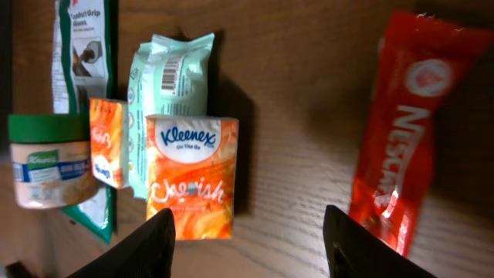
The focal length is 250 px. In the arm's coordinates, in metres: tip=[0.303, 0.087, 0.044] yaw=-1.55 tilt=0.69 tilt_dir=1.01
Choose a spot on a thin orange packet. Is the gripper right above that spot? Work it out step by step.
Thin orange packet: at (191, 141)
Going straight down, the gripper lands at: (303, 193)
Offset right in the image ≈ -0.048 m
Offset up in the image ≈ 0.030 m
Image right, in the arm's axes = (cos(yaw), sin(yaw)) = (cos(-1.55), sin(-1.55)) = (0.021, -1.000)
Image up, in the arm's axes = (-sin(yaw), cos(yaw)) = (1.000, 0.021)
Move = offset right × image right + offset up × image up = -0.048 × (0.021, -1.000) + 0.030 × (1.000, 0.021) = (0.029, 0.049) m
Goal = tip + move = (0.303, 0.087) + (0.029, 0.049) = (0.332, 0.136) m
Distance to move = √(0.029² + 0.049²) = 0.057 m
Lined up (within 0.02 m)? 0.057 ≥ 0.02, so no
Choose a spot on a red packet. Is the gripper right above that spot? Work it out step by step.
Red packet: at (433, 49)
Going straight down, the gripper lands at: (303, 193)
Offset right in the image ≈ 0.056 m
Offset up in the image ≈ 0.069 m
Image right, in the arm's axes = (cos(yaw), sin(yaw)) = (cos(-1.55), sin(-1.55)) = (0.021, -1.000)
Image up, in the arm's axes = (-sin(yaw), cos(yaw)) = (1.000, 0.021)
Move = offset right × image right + offset up × image up = 0.056 × (0.021, -1.000) + 0.069 × (1.000, 0.021) = (0.070, -0.055) m
Goal = tip + move = (0.303, 0.087) + (0.070, -0.055) = (0.373, 0.032) m
Distance to move = √(0.070² + (-0.055)²) = 0.089 m
Lined up (within 0.02 m)? 0.089 ≥ 0.02, so no
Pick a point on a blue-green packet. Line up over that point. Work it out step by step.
Blue-green packet: at (167, 92)
Going straight down, the gripper lands at: (303, 193)
Offset right in the image ≈ -0.089 m
Offset up in the image ≈ 0.060 m
Image right, in the arm's axes = (cos(yaw), sin(yaw)) = (cos(-1.55), sin(-1.55)) = (0.021, -1.000)
Image up, in the arm's axes = (-sin(yaw), cos(yaw)) = (1.000, 0.021)
Move = offset right × image right + offset up × image up = -0.089 × (0.021, -1.000) + 0.060 × (1.000, 0.021) = (0.058, 0.090) m
Goal = tip + move = (0.303, 0.087) + (0.058, 0.090) = (0.361, 0.177) m
Distance to move = √(0.058² + 0.090²) = 0.107 m
Lined up to begin with (within 0.02 m)? 0.107 ≥ 0.02, so no
